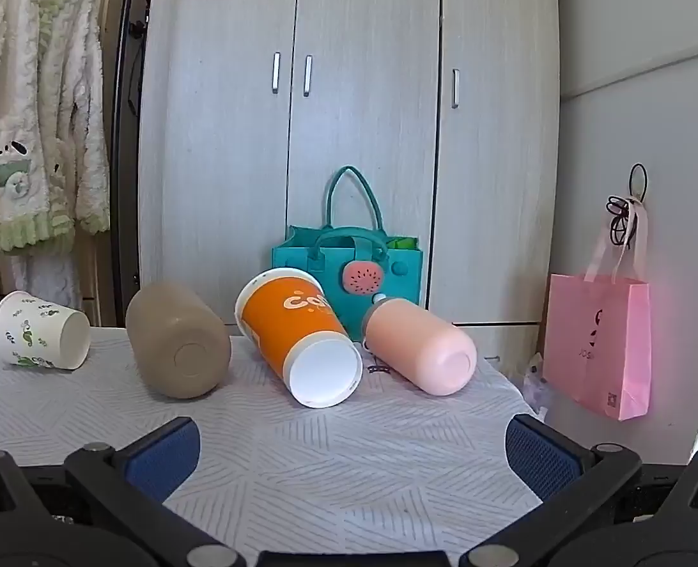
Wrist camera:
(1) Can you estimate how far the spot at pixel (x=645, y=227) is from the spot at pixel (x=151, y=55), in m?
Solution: 1.144 m
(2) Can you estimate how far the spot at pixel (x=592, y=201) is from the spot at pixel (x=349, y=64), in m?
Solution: 0.670 m
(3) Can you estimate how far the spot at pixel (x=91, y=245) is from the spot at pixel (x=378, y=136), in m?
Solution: 0.789 m
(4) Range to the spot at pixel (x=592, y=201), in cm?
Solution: 105.0 cm
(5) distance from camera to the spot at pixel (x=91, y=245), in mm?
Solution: 1134 mm
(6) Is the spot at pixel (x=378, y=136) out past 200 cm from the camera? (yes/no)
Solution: no
